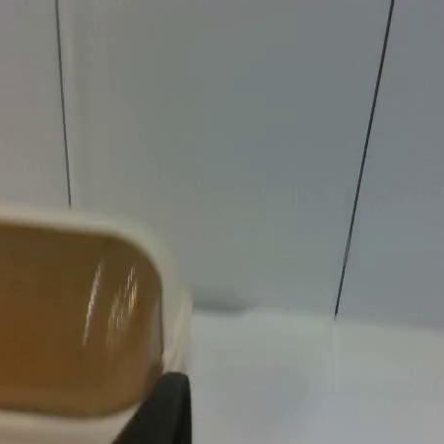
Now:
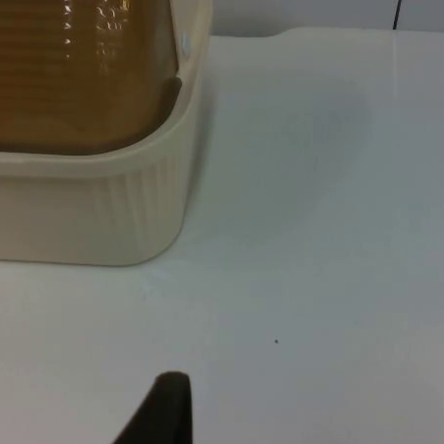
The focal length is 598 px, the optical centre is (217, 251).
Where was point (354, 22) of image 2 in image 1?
[305, 308]
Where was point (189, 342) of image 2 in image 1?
out of view
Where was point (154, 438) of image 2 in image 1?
on the gripper
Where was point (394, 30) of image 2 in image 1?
[336, 317]
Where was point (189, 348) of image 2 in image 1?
out of view
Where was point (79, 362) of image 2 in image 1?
out of view
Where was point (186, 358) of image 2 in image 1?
out of view
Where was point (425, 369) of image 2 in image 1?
out of view
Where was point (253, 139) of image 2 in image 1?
[218, 402]
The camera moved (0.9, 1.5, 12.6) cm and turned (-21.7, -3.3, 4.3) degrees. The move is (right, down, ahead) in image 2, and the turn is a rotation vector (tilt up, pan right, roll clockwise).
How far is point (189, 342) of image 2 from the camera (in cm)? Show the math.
In image 1: out of view, so can't triangulate
Estimated depth ~ 45.2 cm
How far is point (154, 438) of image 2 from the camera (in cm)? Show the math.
In image 1: it moves with the camera, so can't triangulate
Estimated depth ~ 8.7 cm
